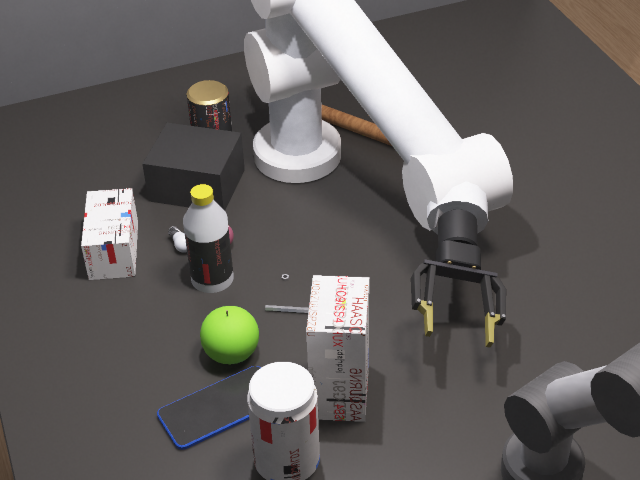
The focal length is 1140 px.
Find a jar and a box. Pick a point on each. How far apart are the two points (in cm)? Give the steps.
Jar: pixel (284, 422), depth ≈ 129.8 cm
Box: pixel (110, 234), depth ≈ 162.8 cm
Offset across the image ≈ 33.8 cm
Depth offset = 162.8 − 129.8 = 33.0 cm
Total distance = √(offset across the image² + depth offset²) = √(33.8² + 33.0²) = 47.2 cm
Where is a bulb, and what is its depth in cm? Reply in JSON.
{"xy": [178, 239], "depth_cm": 168.1}
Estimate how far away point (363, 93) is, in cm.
158.1
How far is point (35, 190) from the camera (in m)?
1.82
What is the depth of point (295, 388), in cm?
131.0
